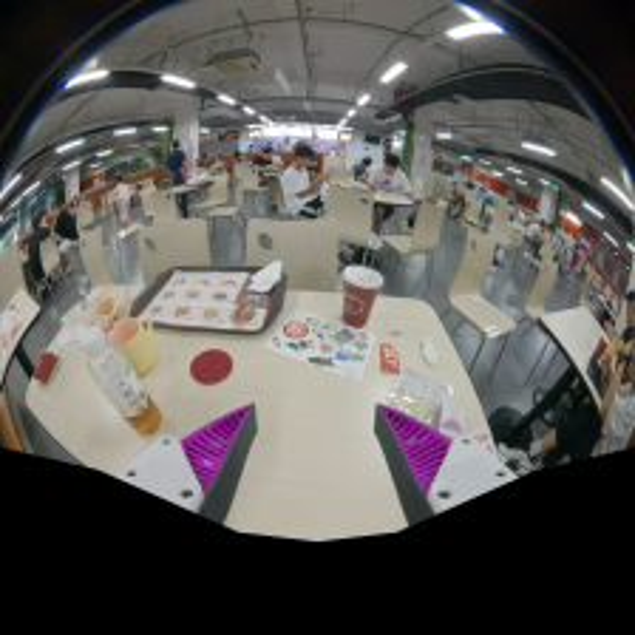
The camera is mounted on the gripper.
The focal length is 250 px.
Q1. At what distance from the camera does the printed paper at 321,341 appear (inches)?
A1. approximately 21.3 in

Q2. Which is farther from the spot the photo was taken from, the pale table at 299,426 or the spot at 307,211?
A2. the spot at 307,211

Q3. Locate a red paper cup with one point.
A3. 361,296

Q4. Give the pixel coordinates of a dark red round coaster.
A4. 214,367

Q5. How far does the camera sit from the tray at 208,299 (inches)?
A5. approximately 24.2 in

